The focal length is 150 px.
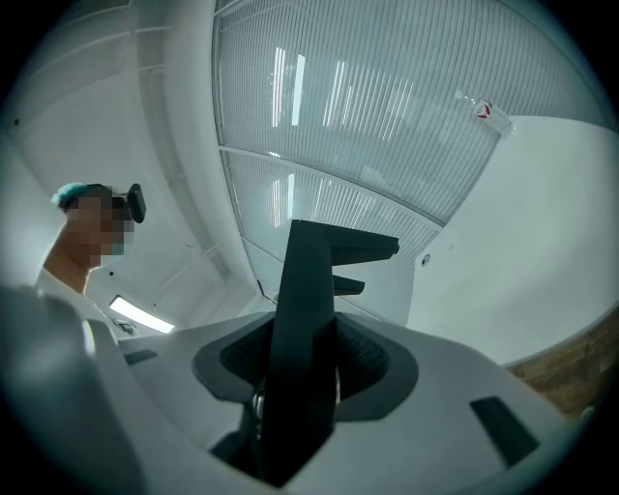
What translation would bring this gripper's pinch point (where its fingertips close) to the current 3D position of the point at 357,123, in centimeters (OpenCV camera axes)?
(21.1, -57.1, 39.5)

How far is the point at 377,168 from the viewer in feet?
1.916

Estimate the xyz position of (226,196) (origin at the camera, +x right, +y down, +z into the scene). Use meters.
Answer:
(-0.827, -0.479, 1.313)

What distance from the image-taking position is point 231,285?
321.4cm

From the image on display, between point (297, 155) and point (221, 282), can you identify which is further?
point (221, 282)

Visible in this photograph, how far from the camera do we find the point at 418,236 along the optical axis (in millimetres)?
651

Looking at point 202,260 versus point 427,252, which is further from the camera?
point 202,260

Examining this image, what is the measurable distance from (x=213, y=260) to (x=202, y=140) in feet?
7.908

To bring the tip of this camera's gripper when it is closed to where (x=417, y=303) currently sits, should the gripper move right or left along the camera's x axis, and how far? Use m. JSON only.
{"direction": "right", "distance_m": 0.464}

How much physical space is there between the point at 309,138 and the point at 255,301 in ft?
10.822

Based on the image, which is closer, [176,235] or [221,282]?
[176,235]

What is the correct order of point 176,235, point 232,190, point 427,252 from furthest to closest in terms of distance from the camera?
point 176,235, point 232,190, point 427,252

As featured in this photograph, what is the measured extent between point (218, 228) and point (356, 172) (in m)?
2.086

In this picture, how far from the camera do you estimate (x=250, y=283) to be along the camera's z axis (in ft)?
9.554

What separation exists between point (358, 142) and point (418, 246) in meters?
0.605

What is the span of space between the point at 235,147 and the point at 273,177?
1.380 ft

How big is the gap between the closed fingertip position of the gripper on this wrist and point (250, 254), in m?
2.019

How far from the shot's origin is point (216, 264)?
285.2cm

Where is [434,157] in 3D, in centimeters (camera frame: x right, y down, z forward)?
(49.8, -34.8, 42.2)

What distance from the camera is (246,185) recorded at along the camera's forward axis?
1112 mm

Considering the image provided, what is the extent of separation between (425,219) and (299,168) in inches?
28.27

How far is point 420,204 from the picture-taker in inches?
22.42

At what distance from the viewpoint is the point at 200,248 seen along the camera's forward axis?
2385mm

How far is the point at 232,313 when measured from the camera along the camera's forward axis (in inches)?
113.37

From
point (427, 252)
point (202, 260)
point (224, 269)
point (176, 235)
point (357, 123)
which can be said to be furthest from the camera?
point (224, 269)

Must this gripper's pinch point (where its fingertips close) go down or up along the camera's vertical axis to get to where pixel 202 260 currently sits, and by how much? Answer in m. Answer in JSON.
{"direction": "down", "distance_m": 0.264}

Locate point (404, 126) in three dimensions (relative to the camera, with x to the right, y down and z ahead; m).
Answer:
(0.370, -0.460, 0.414)
